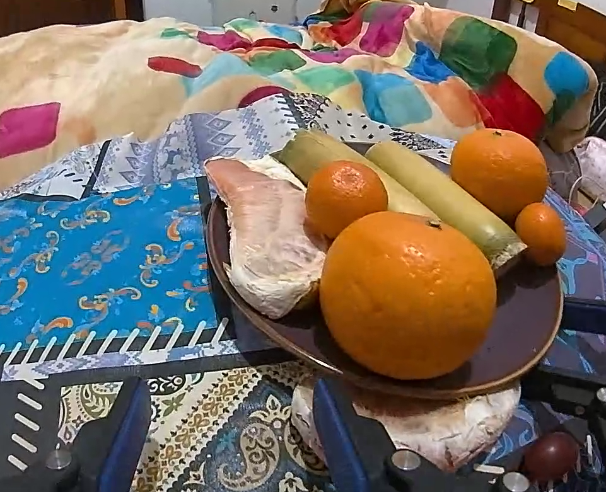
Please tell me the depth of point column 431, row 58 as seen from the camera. Looks like 26.8 inches.
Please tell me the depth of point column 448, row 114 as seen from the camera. Looks like 21.2 inches.
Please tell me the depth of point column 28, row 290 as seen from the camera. Looks like 6.4 inches.
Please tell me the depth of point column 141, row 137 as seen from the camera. Looks like 15.5 inches.
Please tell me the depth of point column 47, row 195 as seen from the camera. Looks like 11.5 inches.
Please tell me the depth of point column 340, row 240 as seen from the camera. Looks like 5.4 inches.
